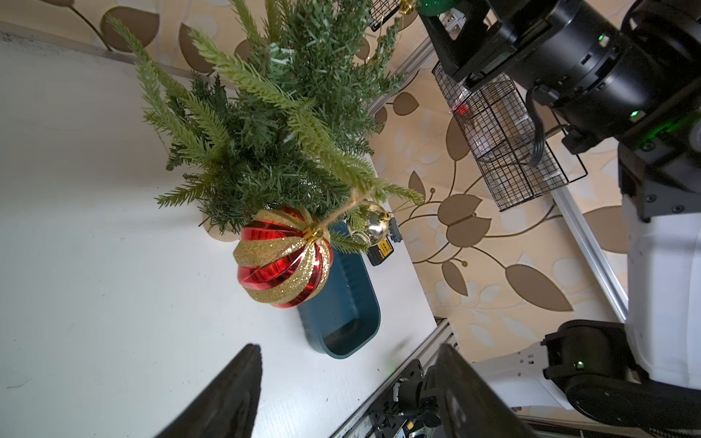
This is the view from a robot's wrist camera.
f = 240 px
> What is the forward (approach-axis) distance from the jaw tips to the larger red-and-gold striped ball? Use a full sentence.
The axial distance from the jaws to the larger red-and-gold striped ball is 7.4 cm.
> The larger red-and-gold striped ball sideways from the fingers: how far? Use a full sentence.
In the left-right direction, the larger red-and-gold striped ball is displaced from the claw by 4.4 cm to the left.
